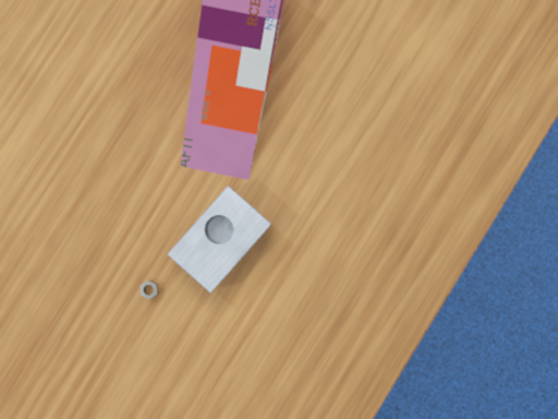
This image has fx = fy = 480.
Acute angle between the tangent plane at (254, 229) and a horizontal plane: 1°
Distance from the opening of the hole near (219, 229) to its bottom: 1.7 cm
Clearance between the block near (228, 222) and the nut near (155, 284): 2.7 cm
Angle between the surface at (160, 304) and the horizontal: 0°
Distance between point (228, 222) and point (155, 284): 7.6 cm
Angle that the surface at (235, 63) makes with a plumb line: 72°
